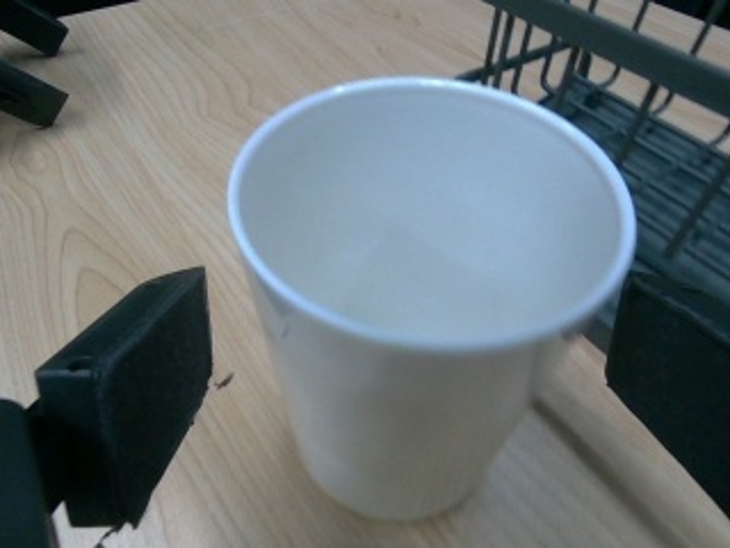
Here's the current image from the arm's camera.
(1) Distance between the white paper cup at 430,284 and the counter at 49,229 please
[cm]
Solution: 18.5 centimetres
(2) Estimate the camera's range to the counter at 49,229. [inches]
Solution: 8.9 inches
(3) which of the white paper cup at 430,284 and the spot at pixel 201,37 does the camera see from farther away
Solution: the spot at pixel 201,37
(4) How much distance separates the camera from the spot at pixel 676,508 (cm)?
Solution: 15.1 centimetres
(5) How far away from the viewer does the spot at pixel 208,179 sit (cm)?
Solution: 25.1 centimetres
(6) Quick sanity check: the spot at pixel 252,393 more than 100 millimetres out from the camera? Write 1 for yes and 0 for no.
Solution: 1
